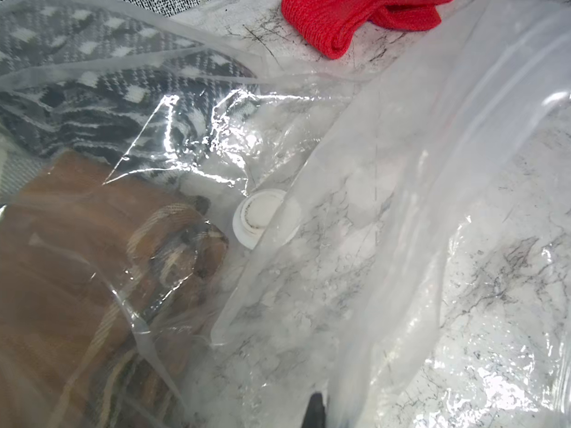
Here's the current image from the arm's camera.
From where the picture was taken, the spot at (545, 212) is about 10.2 in away.
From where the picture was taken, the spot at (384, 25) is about 14.9 in away.
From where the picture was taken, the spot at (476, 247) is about 9.9 in away.
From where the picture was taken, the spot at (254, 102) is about 13.7 in away.
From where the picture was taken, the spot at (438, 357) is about 8.6 in away.
